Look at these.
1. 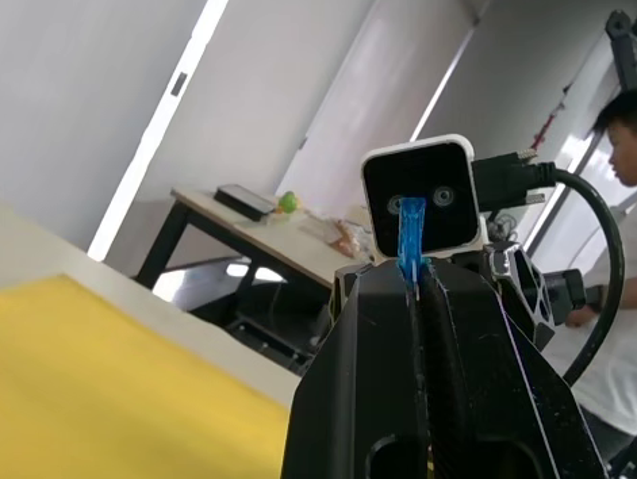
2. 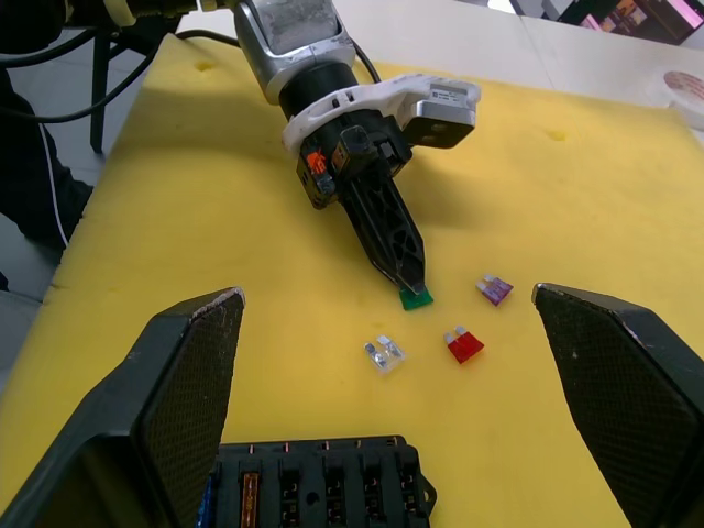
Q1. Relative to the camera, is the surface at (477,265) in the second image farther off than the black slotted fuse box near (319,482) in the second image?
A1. yes

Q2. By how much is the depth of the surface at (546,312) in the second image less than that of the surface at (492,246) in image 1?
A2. 3.7 in

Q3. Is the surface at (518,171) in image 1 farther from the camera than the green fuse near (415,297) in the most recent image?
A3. no

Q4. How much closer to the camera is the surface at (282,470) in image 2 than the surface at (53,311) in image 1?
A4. 15.7 in

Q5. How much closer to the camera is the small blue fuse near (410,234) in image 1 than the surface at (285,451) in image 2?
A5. 3.3 in

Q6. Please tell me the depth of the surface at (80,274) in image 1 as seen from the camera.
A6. 27.0 in

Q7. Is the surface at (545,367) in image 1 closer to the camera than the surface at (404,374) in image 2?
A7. yes

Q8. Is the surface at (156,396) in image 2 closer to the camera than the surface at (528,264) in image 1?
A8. yes

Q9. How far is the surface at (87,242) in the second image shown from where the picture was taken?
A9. 9.4 in

